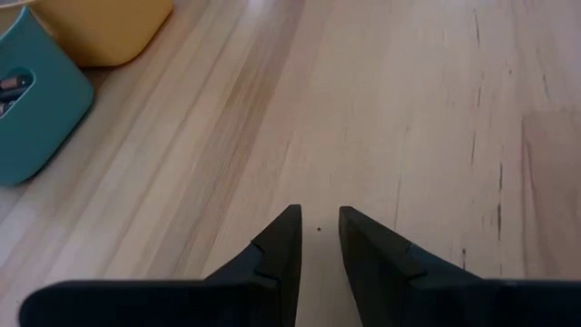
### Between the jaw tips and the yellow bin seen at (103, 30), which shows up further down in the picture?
The jaw tips

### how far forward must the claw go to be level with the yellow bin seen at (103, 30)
12 centimeters

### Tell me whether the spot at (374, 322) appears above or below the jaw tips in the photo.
Below

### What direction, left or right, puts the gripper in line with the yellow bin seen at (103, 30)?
Left

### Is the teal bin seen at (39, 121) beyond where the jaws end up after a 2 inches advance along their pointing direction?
Yes

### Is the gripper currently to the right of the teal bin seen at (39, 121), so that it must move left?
Yes

